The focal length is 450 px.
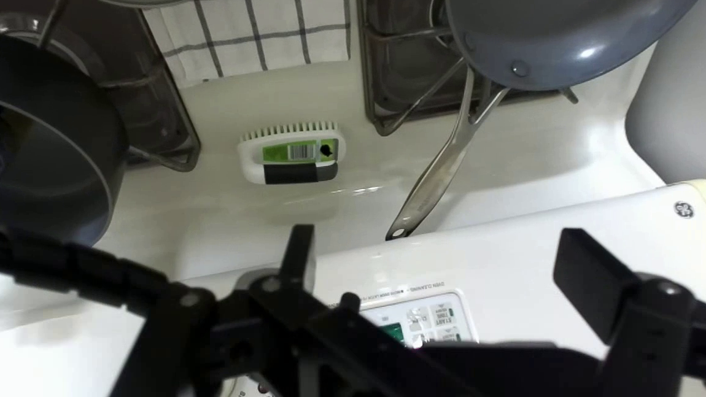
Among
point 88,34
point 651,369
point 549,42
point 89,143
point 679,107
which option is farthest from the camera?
point 679,107

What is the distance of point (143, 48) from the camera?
0.38 meters

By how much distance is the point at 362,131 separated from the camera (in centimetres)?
47.2

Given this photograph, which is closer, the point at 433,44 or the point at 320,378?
the point at 320,378

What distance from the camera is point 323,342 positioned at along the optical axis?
0.09 m

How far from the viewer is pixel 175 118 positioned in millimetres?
426

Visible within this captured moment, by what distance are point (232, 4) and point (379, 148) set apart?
0.679 ft

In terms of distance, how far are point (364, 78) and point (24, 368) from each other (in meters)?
0.41

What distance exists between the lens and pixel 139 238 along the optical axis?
50.7cm

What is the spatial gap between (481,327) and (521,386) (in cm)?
32.1

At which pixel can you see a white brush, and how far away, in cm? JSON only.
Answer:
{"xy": [292, 153], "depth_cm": 44.8}

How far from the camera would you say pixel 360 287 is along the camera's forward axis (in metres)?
0.40

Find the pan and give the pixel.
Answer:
[568,30]

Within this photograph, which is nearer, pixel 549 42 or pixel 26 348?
pixel 549 42

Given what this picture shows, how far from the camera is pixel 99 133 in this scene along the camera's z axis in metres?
0.33

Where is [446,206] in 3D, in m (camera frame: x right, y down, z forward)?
(0.105, 0.009, 0.511)

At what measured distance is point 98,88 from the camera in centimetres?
34.6

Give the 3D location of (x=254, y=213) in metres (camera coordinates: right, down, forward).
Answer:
(-0.112, 0.018, 0.513)

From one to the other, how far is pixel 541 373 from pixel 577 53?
321mm
